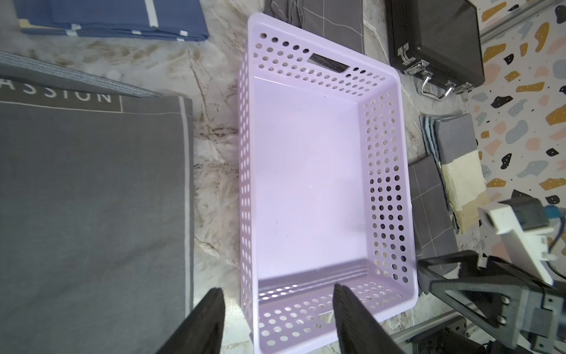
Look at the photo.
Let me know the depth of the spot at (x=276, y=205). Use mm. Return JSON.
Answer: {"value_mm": 290}
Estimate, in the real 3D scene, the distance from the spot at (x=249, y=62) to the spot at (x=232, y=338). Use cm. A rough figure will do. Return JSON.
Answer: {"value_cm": 31}
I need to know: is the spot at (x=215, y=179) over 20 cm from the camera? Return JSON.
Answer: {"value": true}
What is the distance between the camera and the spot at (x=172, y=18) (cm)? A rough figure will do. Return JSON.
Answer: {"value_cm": 24}
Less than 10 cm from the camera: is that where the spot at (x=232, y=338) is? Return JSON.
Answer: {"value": false}
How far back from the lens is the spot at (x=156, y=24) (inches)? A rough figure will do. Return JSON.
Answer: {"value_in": 9}
